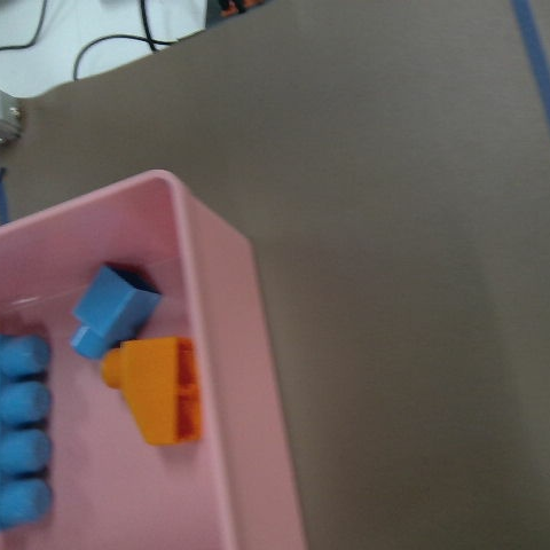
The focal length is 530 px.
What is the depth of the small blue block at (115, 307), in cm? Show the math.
Actual size ≈ 6.0 cm
Edge pixels: (85, 355), (136, 275)
Apparent size = √((136 − 85)² + (355 − 275)²) = 95 px
Distance = focal length × actual size ÷ apparent size = 530 × 6.0 ÷ 95 = 33.5 cm
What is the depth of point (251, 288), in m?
0.328
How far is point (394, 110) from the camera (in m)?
0.341
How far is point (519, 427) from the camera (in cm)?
29.2
